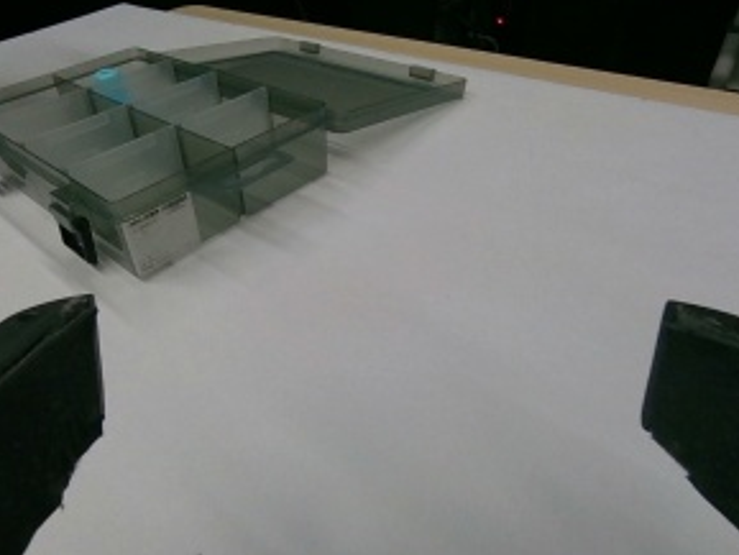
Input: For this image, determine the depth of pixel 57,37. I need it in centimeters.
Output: Roughly 56.2 cm.
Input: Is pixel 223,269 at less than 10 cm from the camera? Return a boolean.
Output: False
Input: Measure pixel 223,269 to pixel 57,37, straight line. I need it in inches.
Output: I get 19.0 in.
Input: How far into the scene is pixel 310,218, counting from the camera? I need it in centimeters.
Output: Its depth is about 28.2 cm.
